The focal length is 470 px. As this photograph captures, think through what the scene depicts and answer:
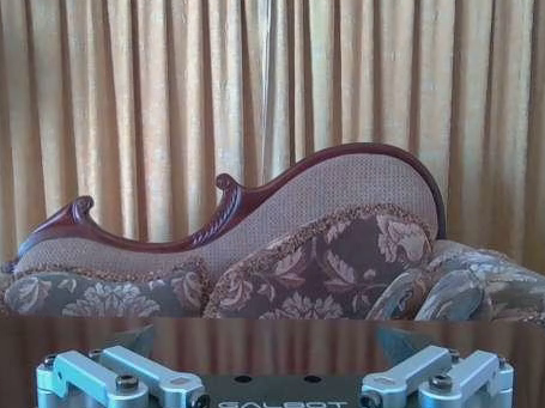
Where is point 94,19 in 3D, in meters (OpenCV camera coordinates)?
(-0.870, -0.898, 2.266)

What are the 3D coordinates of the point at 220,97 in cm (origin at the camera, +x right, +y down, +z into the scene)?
(-25.1, -51.2, 227.6)

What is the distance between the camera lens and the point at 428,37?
7.518ft

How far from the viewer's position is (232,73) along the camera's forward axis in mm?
2260

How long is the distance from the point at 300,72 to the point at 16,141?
1.472 m

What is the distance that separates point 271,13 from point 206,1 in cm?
31.4

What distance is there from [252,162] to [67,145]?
94.5 centimetres

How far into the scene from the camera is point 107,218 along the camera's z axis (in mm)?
2332

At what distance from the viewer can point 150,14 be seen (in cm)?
225.8

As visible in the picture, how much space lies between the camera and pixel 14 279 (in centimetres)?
155.8

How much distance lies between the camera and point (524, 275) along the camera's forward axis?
1167mm

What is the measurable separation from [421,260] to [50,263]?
4.191ft

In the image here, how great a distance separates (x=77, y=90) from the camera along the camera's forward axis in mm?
2301

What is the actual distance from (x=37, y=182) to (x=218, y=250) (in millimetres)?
1206

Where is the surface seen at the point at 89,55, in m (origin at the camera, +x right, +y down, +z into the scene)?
(-0.902, -0.730, 2.281)

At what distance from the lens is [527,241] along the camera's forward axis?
2327mm

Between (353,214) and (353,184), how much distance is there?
0.731ft

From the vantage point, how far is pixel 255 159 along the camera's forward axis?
7.562 feet

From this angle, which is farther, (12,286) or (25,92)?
(25,92)

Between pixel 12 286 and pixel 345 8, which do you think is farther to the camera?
pixel 345 8

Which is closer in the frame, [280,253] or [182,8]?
[280,253]
